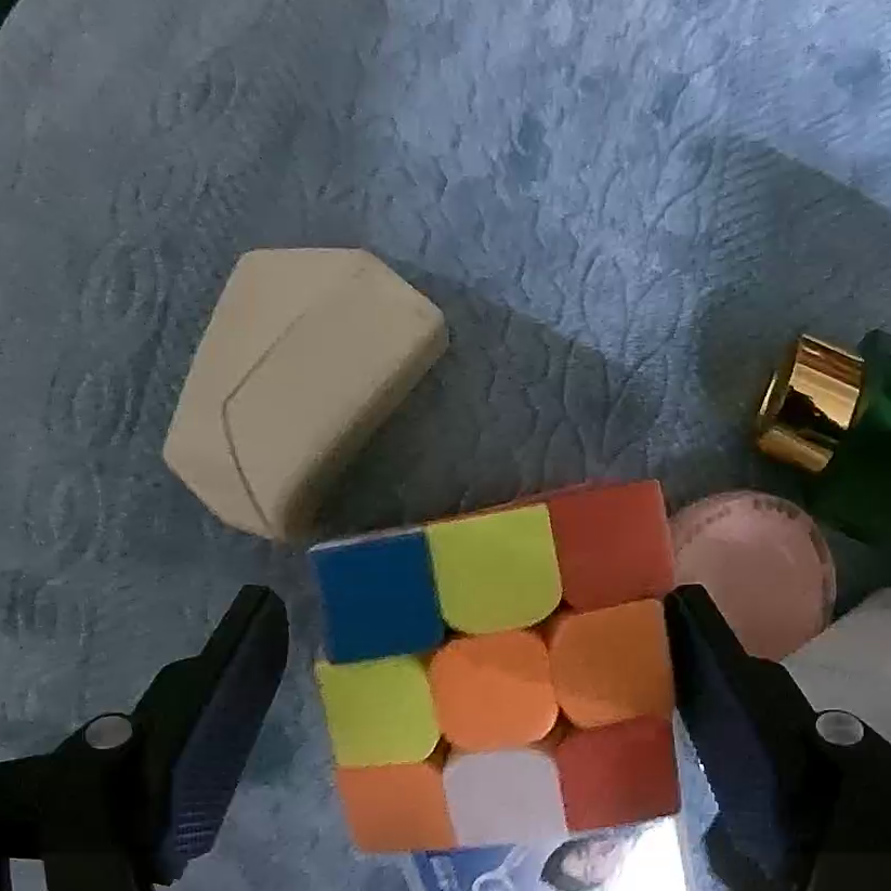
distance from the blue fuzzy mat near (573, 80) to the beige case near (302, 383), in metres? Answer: approx. 0.104 metres
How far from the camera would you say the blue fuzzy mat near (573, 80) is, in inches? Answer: approx. 6.1 inches
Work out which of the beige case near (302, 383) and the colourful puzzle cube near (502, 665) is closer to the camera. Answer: the colourful puzzle cube
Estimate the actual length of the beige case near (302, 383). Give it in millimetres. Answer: approx. 59 millimetres
